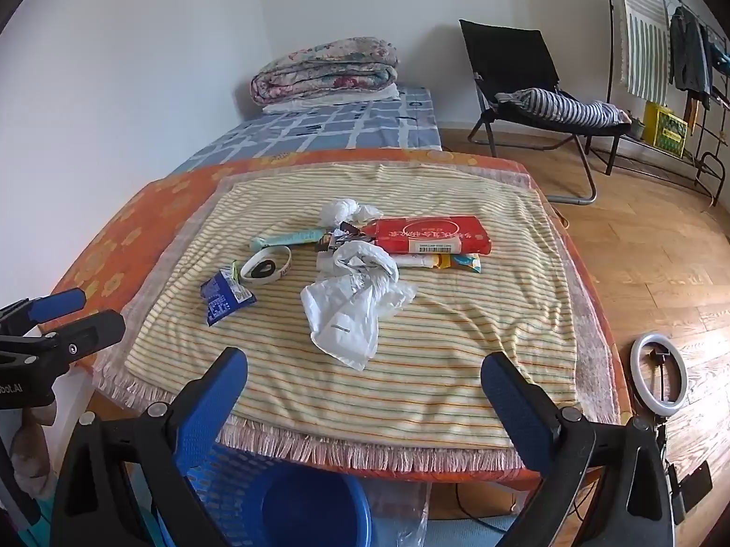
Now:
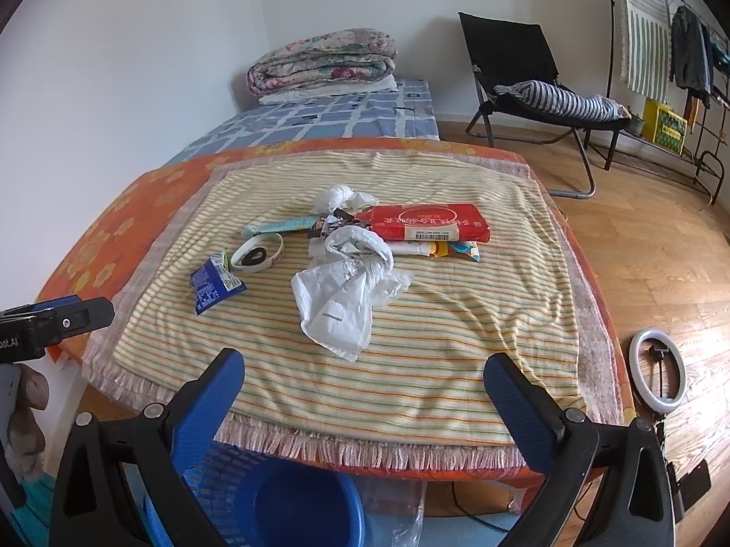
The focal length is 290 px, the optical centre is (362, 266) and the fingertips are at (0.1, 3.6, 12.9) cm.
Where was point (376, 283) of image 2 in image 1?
[382, 296]
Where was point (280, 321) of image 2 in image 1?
[290, 332]
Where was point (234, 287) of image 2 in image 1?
[245, 299]
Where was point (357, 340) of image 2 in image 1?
[365, 350]
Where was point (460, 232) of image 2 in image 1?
[462, 245]
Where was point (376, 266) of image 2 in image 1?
[381, 279]
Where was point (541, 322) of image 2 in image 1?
[540, 330]
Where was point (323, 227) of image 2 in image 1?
[330, 241]
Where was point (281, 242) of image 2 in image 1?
[290, 255]
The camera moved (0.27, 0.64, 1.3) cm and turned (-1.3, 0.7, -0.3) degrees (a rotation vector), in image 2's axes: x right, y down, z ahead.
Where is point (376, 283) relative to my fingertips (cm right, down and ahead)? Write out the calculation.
Match in image 1: (382, 296)
Lens distortion: small
Corrected for the turn = (382, 296) rotated by (1.3, -0.7, 0.3) degrees = (378, 289)
Parallax in y = 289 - 283 = 6 px, too small to triangulate
Depth by eye ≈ 26.4 cm
Right of the camera = (x - centre x) · depth / focal length = (376 - 362) · 26.4 / 290 = 1.3 cm
Down from the camera = (y - centre y) · depth / focal length = (283 - 266) · 26.4 / 290 = 1.5 cm
Offset = (right, down, depth) - fingertips = (1.3, 1.5, 26.4) - (0.1, 3.6, 12.9) = (1.2, -2.1, 13.5) cm
Would the fingertips close on that exact spot? no
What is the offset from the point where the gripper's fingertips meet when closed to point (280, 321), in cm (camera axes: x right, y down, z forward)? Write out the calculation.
Match in image 1: (290, 332)
Lens distortion: small
Corrected for the turn = (290, 332) rotated by (1.3, -0.7, 0.3) degrees = (286, 325)
Parallax in x = 286 - 280 = 6 px, too small to triangulate
Depth by eye ≈ 27.9 cm
Right of the camera ≈ -8.2 cm
Down from the camera ≈ 5.5 cm
Offset = (right, down, depth) - fingertips = (-8.2, 5.5, 27.9) - (0.1, 3.6, 12.9) = (-8.3, 1.9, 15.0) cm
Would the fingertips close on that exact spot? no
